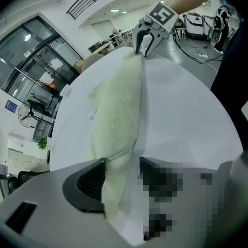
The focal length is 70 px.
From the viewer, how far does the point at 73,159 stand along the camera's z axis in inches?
7.36

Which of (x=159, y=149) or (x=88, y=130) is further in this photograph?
(x=88, y=130)

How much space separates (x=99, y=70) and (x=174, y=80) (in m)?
0.369

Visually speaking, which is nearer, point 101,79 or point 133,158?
point 133,158

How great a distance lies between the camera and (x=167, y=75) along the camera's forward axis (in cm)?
15.4

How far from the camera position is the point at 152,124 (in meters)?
0.132

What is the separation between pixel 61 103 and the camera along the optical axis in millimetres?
441

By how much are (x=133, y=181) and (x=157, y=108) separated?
145mm

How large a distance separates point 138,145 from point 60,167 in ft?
1.030

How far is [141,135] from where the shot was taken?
13.3 centimetres

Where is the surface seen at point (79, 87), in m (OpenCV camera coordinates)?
(-0.272, -0.228, 0.371)

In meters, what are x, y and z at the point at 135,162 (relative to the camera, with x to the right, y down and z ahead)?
(0.021, 0.069, 0.120)

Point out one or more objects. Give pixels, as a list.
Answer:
- towel [118, 111]

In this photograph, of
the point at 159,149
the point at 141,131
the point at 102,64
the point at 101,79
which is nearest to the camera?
the point at 159,149

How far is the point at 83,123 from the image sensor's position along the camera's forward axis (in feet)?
0.719

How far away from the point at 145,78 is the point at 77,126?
0.266m

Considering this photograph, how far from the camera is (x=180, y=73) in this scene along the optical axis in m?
0.142

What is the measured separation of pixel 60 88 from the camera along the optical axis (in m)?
2.322
